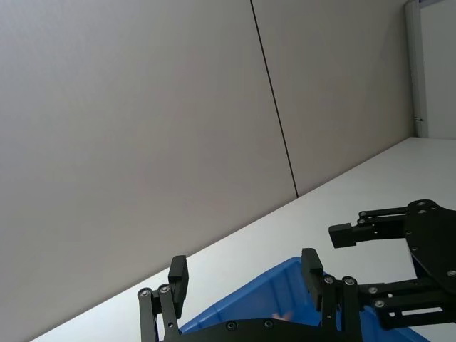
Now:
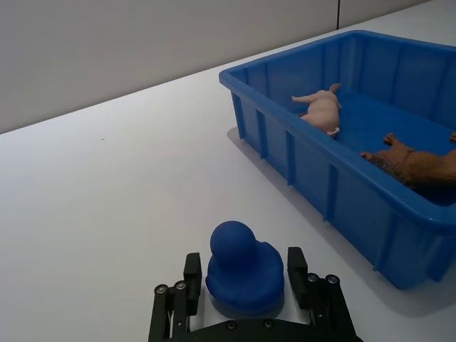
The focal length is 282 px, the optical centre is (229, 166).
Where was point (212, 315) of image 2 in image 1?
out of view
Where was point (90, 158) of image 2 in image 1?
out of view
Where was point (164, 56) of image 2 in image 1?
[141, 261]
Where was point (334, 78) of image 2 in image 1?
[289, 299]
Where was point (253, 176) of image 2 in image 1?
out of view
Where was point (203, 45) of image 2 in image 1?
[176, 242]
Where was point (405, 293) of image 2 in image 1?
out of view
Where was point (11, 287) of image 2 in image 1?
out of view
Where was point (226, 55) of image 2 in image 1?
[200, 244]
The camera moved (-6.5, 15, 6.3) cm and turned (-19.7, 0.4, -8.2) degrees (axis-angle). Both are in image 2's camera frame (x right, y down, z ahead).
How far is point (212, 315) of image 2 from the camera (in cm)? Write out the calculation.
Match in image 1: out of view, so can't triangulate
Depth by eye ≈ 17.0 cm
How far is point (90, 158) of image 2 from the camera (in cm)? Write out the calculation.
Match in image 1: out of view, so can't triangulate
Depth by eye ≈ 31.4 cm
